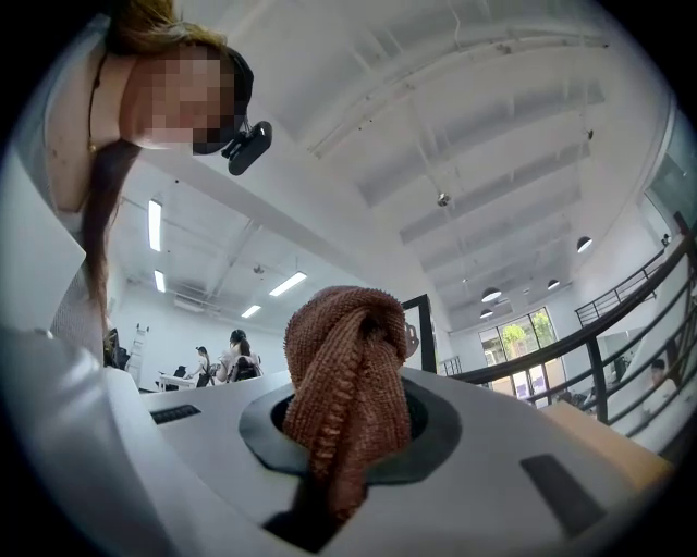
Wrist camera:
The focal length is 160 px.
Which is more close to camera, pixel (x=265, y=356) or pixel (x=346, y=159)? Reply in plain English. It looks like pixel (x=346, y=159) is nearer.
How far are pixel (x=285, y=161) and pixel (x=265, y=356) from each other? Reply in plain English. Estimated: 7.24 m.
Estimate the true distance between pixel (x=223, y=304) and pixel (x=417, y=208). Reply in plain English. About 7.18 m.
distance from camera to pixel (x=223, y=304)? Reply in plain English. It's 5.44 m away.
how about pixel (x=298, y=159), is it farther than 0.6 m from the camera Yes
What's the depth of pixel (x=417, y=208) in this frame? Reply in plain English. I'd say 3.08 m.
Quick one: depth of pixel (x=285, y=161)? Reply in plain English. About 1.36 m.
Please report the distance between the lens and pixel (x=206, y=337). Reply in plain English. That's 4.77 m.
